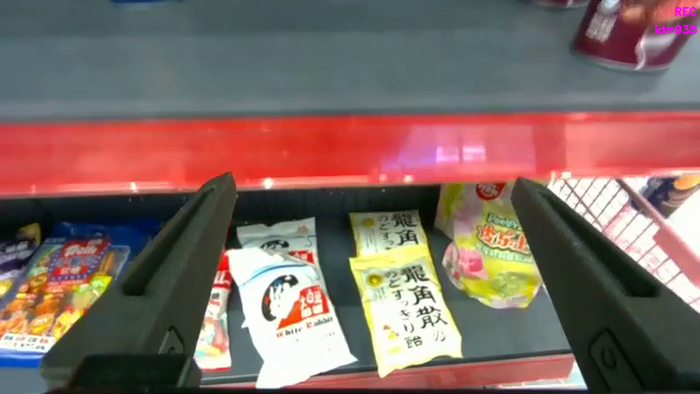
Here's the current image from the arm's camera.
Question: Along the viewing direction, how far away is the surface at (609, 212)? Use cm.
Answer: 49.7 centimeters.

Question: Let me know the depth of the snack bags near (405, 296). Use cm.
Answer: 54.4 centimeters.

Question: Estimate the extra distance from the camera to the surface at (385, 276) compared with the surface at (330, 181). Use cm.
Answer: 35.8 centimeters.

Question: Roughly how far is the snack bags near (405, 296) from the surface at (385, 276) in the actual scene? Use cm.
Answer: 4.4 centimeters.

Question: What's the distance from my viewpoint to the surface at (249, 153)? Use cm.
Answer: 20.2 centimeters.

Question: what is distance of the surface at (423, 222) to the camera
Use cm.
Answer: 66.0 centimeters.

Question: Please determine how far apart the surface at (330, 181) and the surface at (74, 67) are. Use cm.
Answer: 19.4 centimeters.

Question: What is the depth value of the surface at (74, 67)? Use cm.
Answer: 24.2 centimeters.

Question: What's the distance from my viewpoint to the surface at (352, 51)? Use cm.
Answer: 26.0 centimeters.

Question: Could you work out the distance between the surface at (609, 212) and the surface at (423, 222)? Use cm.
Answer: 27.7 centimeters.

